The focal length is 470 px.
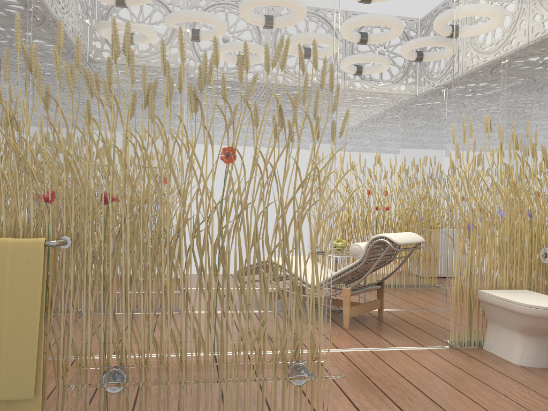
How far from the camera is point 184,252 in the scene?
189 centimetres

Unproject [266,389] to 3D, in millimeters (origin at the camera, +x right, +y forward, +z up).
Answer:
(-30, 1954, -759)

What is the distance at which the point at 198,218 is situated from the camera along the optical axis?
1.90 m

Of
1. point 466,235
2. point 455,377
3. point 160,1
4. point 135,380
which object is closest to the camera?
point 135,380

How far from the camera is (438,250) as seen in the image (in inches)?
242

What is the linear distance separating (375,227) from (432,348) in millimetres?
2626

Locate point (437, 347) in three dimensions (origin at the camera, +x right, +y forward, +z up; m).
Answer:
(1.21, 3.51, -1.05)

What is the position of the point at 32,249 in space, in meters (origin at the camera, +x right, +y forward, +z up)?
(-0.87, 1.71, -0.16)

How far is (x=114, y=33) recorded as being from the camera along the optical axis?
6.04 feet

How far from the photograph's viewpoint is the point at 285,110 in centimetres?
196

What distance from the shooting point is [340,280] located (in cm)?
429

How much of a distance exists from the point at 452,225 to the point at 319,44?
2.07 metres

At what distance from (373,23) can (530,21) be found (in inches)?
73.0

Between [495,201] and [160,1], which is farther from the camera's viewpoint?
[495,201]

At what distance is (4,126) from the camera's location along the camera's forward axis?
1772 millimetres

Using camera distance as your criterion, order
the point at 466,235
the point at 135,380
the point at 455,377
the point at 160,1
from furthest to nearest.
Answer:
the point at 466,235, the point at 455,377, the point at 160,1, the point at 135,380

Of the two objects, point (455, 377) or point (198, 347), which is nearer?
point (198, 347)

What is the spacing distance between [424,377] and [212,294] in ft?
5.41

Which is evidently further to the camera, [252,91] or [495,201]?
[495,201]

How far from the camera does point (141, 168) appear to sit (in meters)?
1.86

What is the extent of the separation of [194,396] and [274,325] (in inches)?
16.6

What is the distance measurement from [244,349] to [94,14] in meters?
1.45

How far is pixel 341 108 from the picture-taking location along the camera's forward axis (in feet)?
19.4
